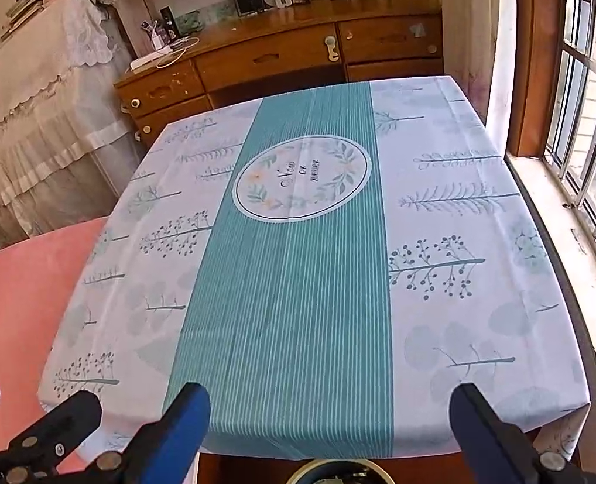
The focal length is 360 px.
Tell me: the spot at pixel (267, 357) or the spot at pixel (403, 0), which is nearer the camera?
The spot at pixel (267, 357)
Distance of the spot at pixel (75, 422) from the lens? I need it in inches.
4.4 in
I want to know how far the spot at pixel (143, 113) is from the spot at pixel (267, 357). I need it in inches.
48.7 in
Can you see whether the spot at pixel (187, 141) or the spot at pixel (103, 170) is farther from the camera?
The spot at pixel (103, 170)
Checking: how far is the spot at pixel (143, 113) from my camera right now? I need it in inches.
48.7 in
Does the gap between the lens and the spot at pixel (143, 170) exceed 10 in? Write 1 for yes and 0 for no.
1
